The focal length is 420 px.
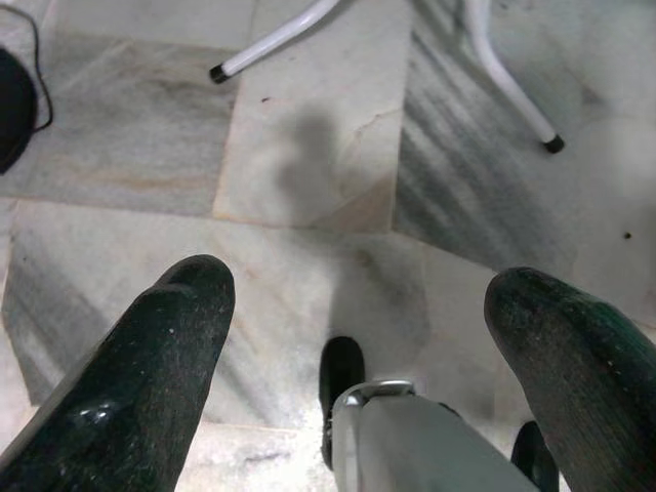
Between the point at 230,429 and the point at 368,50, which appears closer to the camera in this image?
the point at 230,429

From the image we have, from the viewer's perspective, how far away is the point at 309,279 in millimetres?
657

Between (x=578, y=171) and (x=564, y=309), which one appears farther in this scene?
(x=578, y=171)

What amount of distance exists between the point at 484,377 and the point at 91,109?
77.6 centimetres

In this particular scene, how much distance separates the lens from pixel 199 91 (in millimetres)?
703

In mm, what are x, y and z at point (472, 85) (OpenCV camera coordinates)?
(238, -275, 725)

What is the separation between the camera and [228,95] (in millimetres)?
702

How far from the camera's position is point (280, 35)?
639mm

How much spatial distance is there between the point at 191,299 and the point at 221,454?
63.1cm

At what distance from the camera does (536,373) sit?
81 millimetres

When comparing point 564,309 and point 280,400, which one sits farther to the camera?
point 280,400

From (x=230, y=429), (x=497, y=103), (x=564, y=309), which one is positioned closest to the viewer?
(x=564, y=309)

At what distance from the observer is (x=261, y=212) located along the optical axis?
0.672 meters

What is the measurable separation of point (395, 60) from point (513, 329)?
0.721 meters

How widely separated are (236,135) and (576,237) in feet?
1.946

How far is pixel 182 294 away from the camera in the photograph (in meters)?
0.075

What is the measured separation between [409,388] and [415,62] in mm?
602

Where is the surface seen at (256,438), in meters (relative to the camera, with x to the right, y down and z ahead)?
(-0.117, 0.289, 0.617)

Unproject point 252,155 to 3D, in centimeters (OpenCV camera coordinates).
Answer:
(-13.6, -14.6, 68.7)

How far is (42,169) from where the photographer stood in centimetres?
67.4

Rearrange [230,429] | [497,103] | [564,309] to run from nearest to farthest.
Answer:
[564,309]
[230,429]
[497,103]

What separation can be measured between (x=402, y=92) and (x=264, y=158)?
0.856 ft

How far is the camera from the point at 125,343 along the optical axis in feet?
0.203
